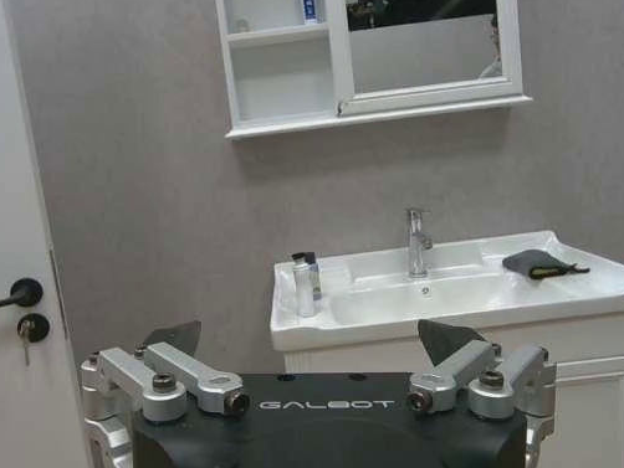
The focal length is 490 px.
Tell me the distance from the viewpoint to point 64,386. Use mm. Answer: 856 millimeters.
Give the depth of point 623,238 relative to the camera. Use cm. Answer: 144.3 centimeters.
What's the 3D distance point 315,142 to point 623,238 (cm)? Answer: 92.7 centimeters.
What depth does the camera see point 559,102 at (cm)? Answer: 136.5 centimeters.
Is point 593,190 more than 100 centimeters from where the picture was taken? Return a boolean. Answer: True
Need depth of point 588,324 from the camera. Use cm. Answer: 97.7 centimeters.
